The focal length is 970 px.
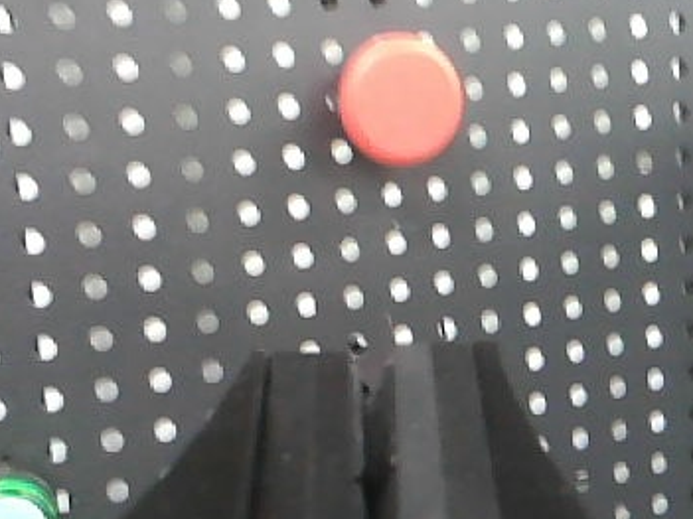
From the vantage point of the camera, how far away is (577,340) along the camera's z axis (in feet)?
1.127

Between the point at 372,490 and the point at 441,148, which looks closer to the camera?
the point at 372,490

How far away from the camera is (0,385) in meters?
0.290

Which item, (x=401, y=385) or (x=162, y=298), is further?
(x=162, y=298)

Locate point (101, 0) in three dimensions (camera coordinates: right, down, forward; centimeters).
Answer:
(-7.0, -7.4, 27.6)

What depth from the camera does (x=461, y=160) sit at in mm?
316

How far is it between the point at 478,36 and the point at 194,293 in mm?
121

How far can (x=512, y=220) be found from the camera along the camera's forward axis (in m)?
0.326

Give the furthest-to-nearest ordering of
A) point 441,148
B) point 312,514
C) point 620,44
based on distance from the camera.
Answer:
point 620,44 → point 441,148 → point 312,514

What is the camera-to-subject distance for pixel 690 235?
13.70 inches

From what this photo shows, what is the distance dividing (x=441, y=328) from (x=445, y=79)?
0.086 meters

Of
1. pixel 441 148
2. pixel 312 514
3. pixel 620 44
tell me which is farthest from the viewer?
pixel 620 44

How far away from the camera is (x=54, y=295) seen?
11.39 inches

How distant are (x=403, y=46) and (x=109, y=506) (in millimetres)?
164

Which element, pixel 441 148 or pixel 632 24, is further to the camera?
pixel 632 24

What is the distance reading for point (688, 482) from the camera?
1.214 ft

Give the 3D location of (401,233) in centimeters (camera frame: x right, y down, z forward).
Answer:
(1.8, -0.8, 31.6)

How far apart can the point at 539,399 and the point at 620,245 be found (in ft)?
0.200

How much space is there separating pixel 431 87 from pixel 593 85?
2.70 inches

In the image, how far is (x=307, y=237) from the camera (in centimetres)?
30.6

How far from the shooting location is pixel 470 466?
0.090 metres

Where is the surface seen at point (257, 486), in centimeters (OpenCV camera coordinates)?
(-0.8, 2.0, 9.0)

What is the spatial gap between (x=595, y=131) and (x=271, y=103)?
0.113m
